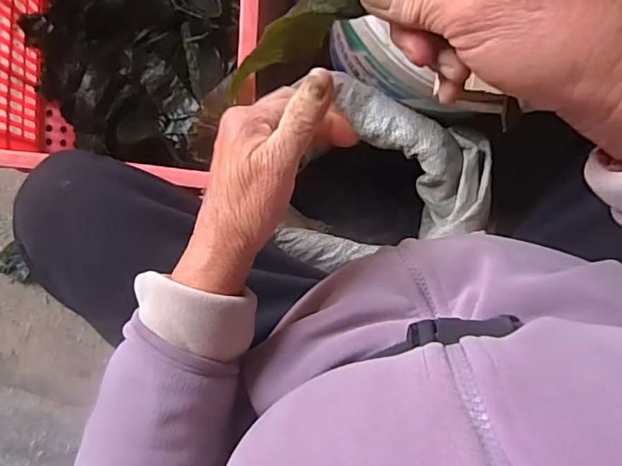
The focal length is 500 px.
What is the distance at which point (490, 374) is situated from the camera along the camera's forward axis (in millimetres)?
197

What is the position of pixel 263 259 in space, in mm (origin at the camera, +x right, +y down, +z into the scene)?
(-48, 28, 477)

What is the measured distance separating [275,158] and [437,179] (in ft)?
1.277

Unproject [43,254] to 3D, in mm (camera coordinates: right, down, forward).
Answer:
(-240, 19, 422)

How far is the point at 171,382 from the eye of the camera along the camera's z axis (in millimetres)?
277

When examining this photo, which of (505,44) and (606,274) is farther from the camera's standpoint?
(606,274)

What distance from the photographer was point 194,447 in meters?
0.282

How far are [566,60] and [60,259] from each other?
0.388m

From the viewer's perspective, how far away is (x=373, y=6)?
245 millimetres

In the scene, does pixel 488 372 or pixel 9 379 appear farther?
pixel 9 379

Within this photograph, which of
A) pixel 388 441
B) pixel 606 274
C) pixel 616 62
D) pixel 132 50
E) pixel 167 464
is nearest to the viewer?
pixel 388 441

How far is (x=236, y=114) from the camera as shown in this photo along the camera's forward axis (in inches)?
11.35

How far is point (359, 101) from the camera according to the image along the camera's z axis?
60.6cm

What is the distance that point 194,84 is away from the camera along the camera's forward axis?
0.688m

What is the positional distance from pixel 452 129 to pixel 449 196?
80 mm

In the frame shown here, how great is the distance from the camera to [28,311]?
756 mm

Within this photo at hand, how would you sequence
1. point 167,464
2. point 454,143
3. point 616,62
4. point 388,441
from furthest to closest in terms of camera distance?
point 454,143, point 167,464, point 616,62, point 388,441

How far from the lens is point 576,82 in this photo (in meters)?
0.213

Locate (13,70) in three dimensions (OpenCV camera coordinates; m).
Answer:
(-0.418, -0.226, 0.684)

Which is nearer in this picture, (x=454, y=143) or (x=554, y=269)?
(x=554, y=269)

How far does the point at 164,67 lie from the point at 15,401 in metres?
0.533

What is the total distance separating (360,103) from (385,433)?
0.471 m

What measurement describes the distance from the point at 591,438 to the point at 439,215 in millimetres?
520
